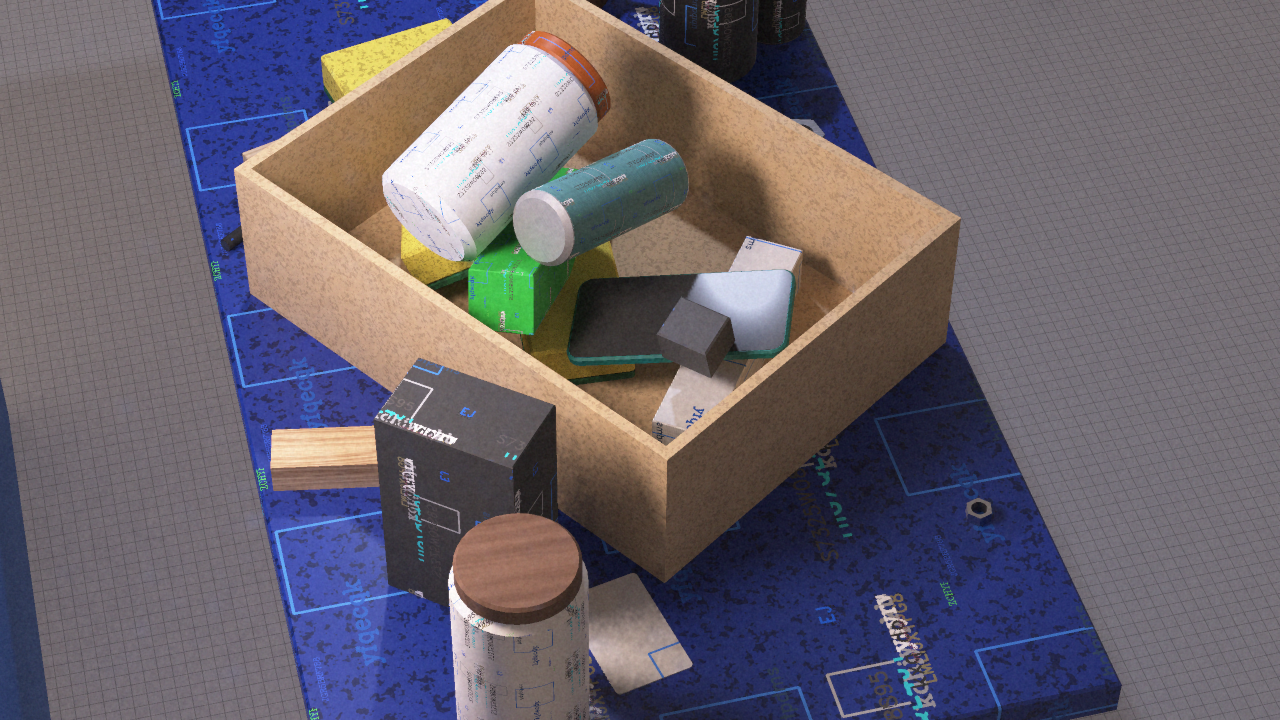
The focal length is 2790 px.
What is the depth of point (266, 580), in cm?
294.7
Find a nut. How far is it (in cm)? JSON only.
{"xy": [980, 507], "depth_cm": 186.5}
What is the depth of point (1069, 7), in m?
3.63
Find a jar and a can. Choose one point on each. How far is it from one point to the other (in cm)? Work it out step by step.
Jar: at (496, 145), depth ~ 186.4 cm
Can: at (600, 201), depth ~ 186.6 cm
Gap across the image ~ 7.9 cm
Depth gap = 186.6 - 186.4 = 0.2 cm
Straight-line distance = sqrt(gap across the image**2 + depth gap**2) = sqrt(7.9**2 + 0.2**2) = 7.9 cm
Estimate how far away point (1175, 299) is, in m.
3.25
